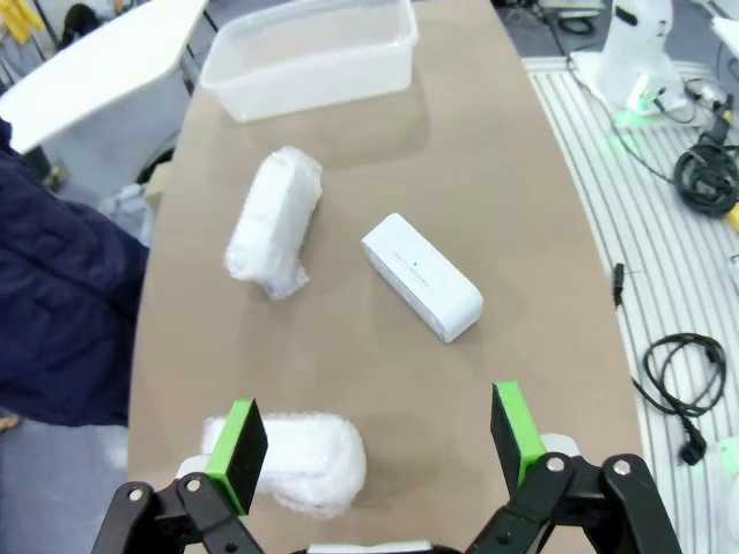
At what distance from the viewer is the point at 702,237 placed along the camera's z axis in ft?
1.850

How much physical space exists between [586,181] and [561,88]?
0.248m

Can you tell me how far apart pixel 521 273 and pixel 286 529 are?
14.96 inches

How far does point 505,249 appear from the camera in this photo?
47.3 centimetres

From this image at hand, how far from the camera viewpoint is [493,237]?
0.482m

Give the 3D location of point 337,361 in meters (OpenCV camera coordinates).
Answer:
(-0.035, 0.092, 0.450)

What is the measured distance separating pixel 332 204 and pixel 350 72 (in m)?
0.203

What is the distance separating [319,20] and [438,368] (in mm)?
598

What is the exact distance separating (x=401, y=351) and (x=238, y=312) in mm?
204

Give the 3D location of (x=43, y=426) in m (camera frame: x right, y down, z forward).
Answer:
(-1.570, 0.706, 1.494)

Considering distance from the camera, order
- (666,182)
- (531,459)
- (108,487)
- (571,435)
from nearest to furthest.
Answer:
(531,459) < (571,435) < (666,182) < (108,487)

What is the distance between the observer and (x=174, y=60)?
81.7cm

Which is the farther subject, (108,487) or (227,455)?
(108,487)

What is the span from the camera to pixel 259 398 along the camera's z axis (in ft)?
1.463

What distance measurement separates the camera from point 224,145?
2.065 ft

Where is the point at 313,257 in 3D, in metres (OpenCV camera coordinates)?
(-0.068, -0.024, 0.511)

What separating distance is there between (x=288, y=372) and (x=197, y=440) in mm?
139

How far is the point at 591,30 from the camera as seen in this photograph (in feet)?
6.310

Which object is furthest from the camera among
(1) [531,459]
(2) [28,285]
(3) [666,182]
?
(3) [666,182]

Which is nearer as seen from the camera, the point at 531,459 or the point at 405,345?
the point at 531,459

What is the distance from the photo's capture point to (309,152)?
58.8cm

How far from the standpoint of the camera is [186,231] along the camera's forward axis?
56.7cm

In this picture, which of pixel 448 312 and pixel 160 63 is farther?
pixel 160 63
